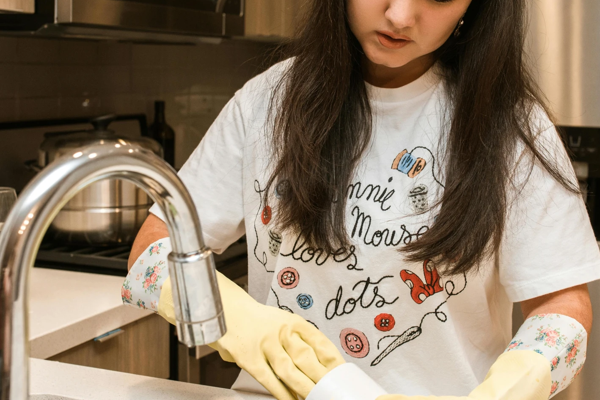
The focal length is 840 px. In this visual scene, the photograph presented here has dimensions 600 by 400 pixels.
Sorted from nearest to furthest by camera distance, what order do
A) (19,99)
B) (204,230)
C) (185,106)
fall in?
(204,230) → (19,99) → (185,106)

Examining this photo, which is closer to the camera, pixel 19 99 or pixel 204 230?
pixel 204 230

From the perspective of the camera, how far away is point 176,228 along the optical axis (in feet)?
1.67

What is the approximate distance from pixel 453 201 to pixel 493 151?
0.08 metres

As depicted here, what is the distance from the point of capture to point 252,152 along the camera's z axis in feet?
3.62

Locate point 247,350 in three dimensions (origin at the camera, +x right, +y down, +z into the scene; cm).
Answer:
(-5, 15, 87)

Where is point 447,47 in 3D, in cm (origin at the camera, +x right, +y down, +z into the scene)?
(19, -20, 108)

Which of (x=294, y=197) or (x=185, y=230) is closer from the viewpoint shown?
(x=185, y=230)

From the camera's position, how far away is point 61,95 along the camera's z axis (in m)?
2.09

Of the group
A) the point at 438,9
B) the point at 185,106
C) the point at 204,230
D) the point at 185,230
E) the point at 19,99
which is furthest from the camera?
the point at 185,106

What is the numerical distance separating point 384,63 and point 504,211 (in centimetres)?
23

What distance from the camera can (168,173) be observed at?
497 millimetres

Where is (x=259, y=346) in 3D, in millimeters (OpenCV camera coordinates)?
(-40, 148, 864)

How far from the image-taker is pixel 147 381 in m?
1.01

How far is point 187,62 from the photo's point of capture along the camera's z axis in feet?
8.26

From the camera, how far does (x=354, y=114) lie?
107 cm

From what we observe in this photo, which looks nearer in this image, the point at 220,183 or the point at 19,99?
the point at 220,183

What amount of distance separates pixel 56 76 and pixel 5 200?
2.47ft

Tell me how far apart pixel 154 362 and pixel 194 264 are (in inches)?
45.4

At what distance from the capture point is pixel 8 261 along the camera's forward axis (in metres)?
0.46

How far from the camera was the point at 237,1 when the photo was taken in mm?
2021

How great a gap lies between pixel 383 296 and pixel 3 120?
1.22 metres

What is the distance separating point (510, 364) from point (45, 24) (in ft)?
3.63
